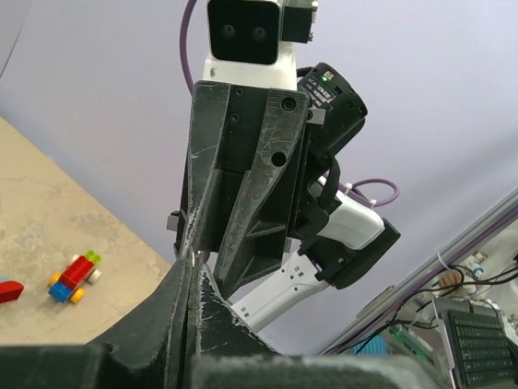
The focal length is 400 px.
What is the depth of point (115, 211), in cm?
98.1
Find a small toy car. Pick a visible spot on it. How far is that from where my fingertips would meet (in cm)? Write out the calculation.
Where the fingertips would meet: pixel (192, 269), depth ≈ 14.8 cm
Small toy car: pixel (81, 272), depth ≈ 68.5 cm
Forward = object depth - fingertip depth = 68.5 - 14.8 = 53.7 cm
Right of the fingertips ≈ -22.1 cm
Down from the fingertips ≈ 9.3 cm
Straight-line distance = √(forward² + right² + down²) = √(53.7² + (-22.1)² + 9.3²) = 58.8 cm
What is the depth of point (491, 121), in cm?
69.1
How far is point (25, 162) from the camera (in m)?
0.913
